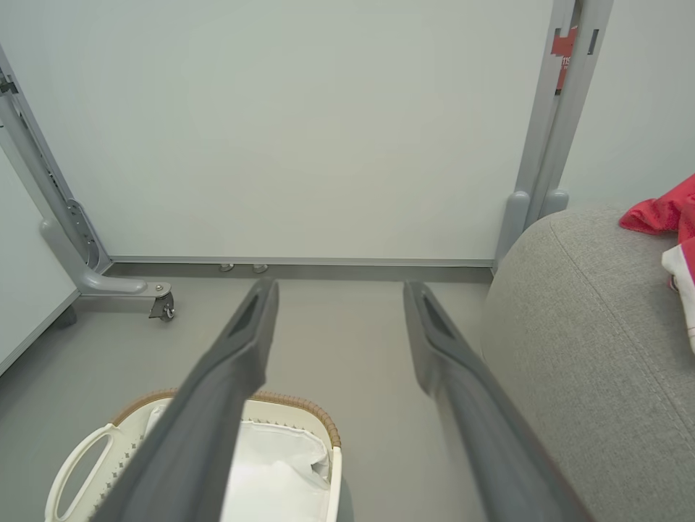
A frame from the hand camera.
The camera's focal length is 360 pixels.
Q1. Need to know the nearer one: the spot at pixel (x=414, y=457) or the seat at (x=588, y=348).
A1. That's the seat at (x=588, y=348).

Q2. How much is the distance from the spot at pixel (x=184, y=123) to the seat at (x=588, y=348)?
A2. Around 27.6 in, point to point.

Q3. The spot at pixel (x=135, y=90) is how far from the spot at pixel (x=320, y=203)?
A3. Roughly 15.9 in.

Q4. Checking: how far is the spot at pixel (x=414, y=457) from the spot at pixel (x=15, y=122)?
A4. 36.5 in

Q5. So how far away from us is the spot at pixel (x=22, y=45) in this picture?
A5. The spot at pixel (x=22, y=45) sits about 22.9 in away.

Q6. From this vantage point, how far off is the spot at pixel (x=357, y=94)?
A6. Looks like 23.8 in.

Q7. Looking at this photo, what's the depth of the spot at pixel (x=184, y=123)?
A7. Depth: 25.6 in.

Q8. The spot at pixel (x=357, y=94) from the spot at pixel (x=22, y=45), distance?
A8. The distance is about 24.3 in.

